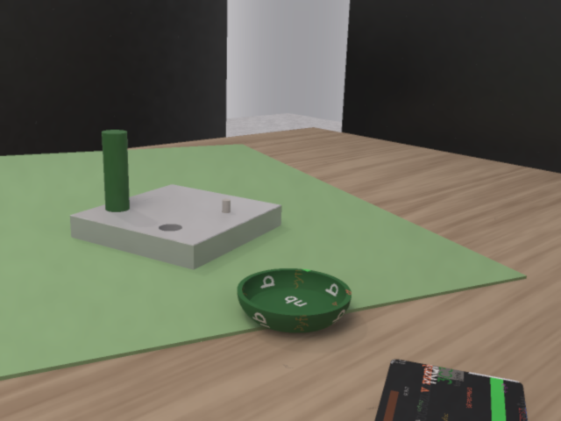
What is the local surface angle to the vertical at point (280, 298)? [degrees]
90°

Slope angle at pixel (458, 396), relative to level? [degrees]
0°

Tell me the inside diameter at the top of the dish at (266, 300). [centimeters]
5.2 cm

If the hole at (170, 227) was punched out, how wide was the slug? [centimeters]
1.5 cm

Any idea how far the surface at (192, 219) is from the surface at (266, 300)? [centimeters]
10.6 cm

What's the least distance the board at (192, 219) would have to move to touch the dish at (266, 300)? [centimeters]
4.7 cm

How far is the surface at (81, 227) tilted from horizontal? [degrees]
90°

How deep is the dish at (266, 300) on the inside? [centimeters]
0.9 cm

